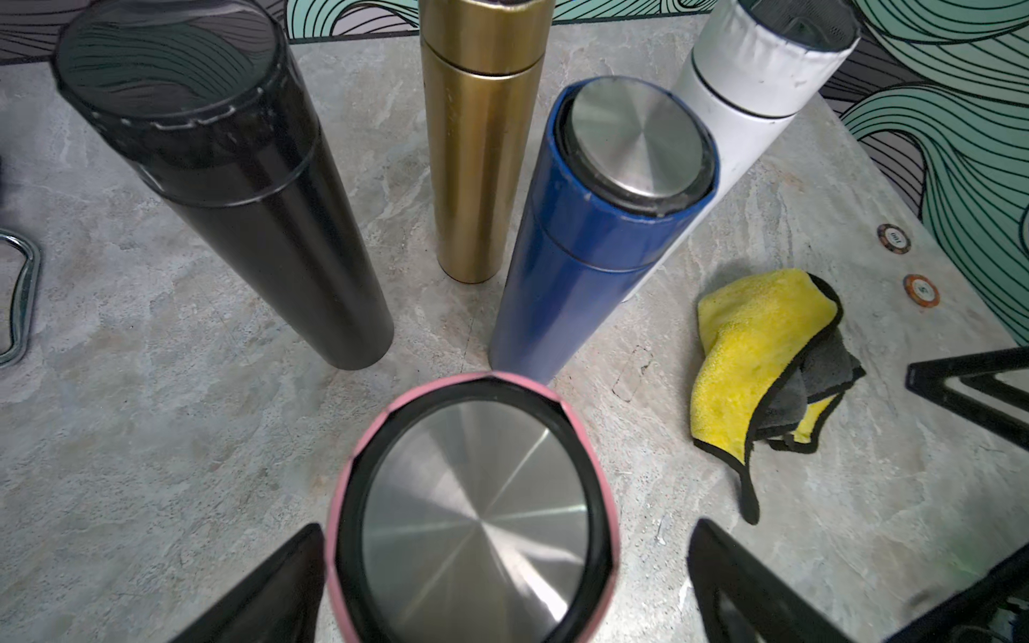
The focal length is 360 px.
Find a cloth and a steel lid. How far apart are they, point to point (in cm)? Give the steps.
Cloth: pixel (780, 369), depth ≈ 31.5 cm
Steel lid: pixel (641, 141), depth ≈ 12.0 cm
Difference across the image ≈ 21.6 cm
Depth difference = 31.5 - 12.0 = 19.5 cm
Distance = √(difference across the image² + depth difference²) = √(21.6² + 19.5²) = 29.1 cm
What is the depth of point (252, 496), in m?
0.261
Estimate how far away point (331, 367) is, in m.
0.301
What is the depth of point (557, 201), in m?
0.125
